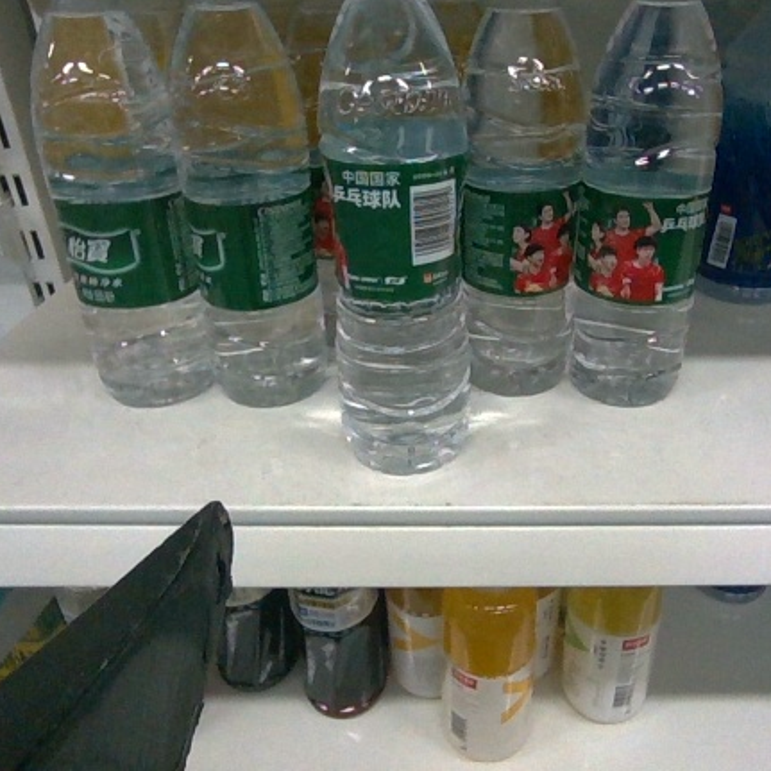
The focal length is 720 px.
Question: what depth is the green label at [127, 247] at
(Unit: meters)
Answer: ~0.341 m

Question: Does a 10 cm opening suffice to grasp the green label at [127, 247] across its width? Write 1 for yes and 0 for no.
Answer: 1

